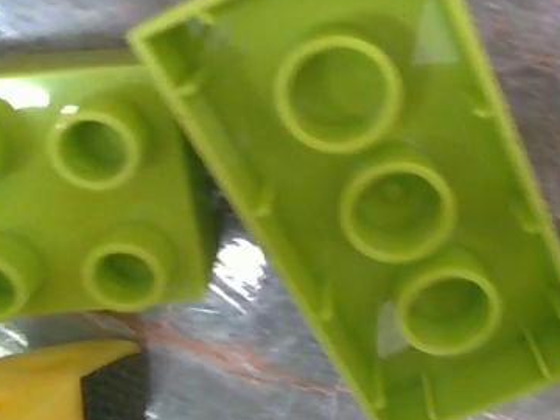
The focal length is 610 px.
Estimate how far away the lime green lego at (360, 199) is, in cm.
7.0
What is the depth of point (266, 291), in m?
0.09
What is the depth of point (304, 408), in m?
0.10
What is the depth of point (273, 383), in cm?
9.5
